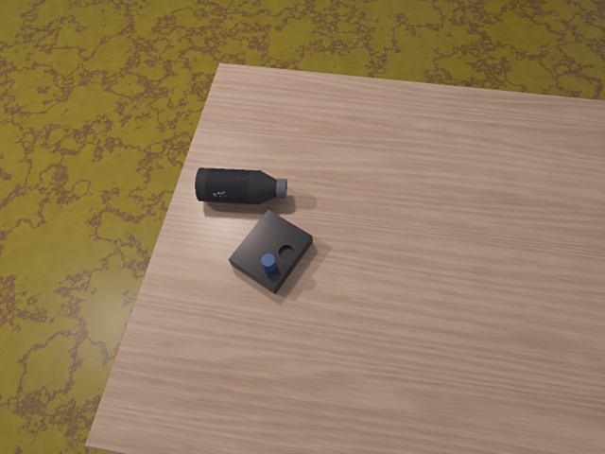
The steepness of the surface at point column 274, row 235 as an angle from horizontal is 0 degrees.
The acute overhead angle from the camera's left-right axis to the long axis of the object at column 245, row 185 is 4 degrees.
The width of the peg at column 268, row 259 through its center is 2 cm.
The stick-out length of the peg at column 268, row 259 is 2 cm.
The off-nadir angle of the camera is 26 degrees.
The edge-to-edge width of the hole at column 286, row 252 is 2 cm.
